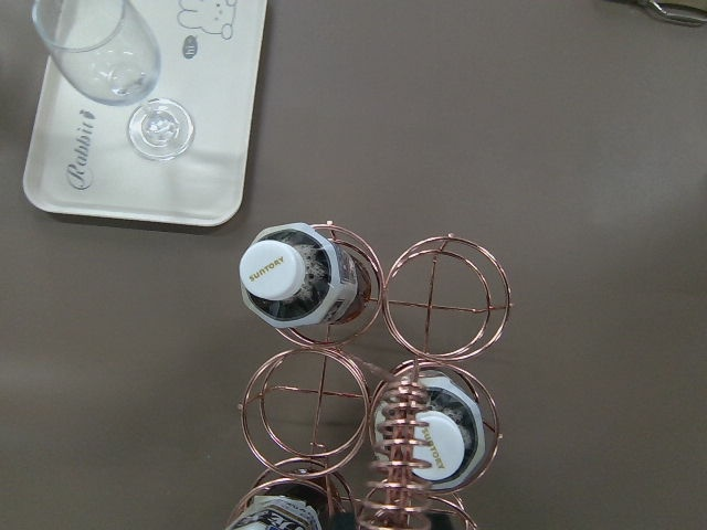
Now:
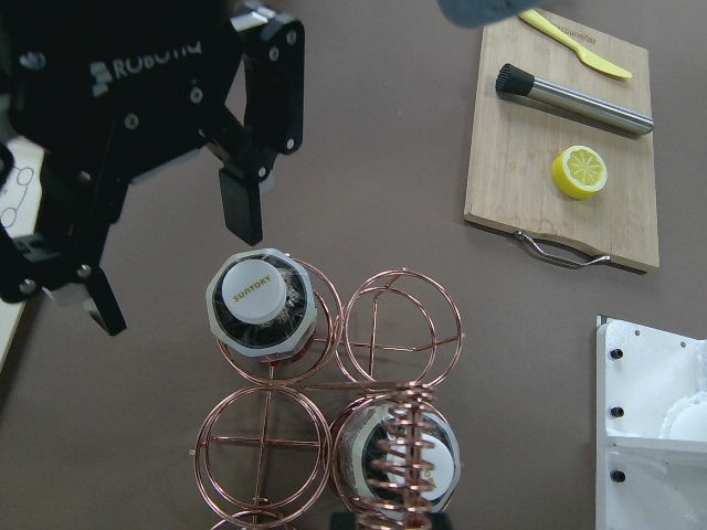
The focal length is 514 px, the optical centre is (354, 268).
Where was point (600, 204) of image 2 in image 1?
out of view
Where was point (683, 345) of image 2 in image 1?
out of view
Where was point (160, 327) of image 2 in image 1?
[350, 110]
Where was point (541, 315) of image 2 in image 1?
[663, 77]
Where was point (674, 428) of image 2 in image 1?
out of view
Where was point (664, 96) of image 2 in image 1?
out of view
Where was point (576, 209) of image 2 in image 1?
out of view
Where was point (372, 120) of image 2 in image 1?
out of view
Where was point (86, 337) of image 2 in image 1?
[299, 120]
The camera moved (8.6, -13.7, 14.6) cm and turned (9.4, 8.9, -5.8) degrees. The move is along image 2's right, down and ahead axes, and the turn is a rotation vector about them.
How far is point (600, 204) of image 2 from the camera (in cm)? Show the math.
Same point in image 1: out of view, so can't triangulate
Estimated depth ≈ 59.4 cm
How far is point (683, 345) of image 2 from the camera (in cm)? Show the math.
Same point in image 1: out of view, so can't triangulate
Estimated depth ≈ 56.0 cm
